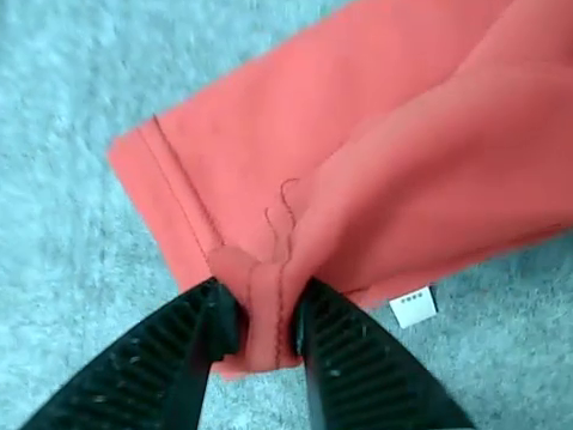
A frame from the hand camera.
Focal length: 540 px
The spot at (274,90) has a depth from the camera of 18.7 centimetres.
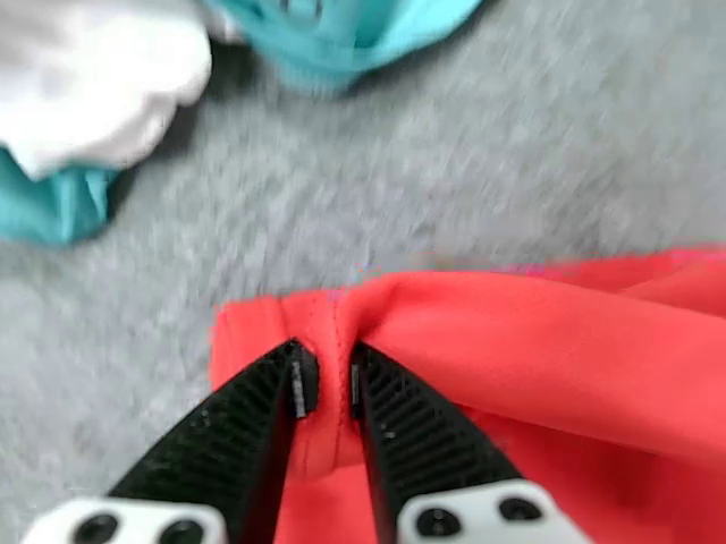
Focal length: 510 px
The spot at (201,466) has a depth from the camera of 8.6 centimetres.
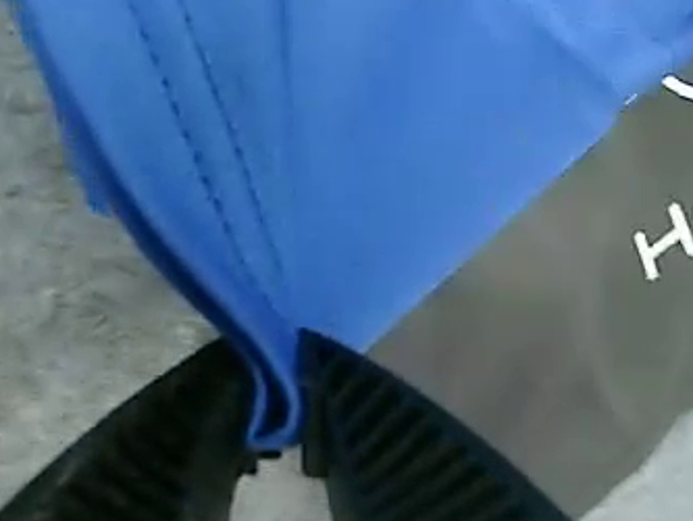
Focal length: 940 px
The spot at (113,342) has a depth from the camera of 20.8 centimetres.
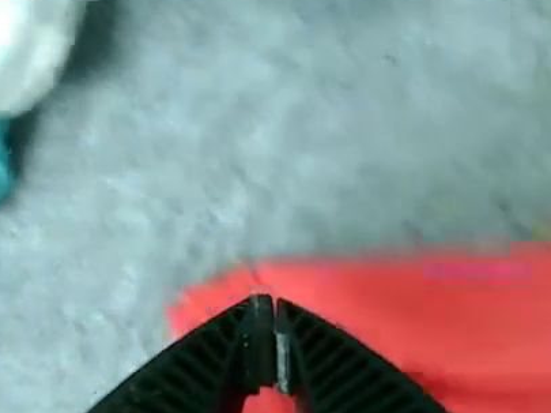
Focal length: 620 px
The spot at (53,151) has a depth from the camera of 14.2 centimetres.
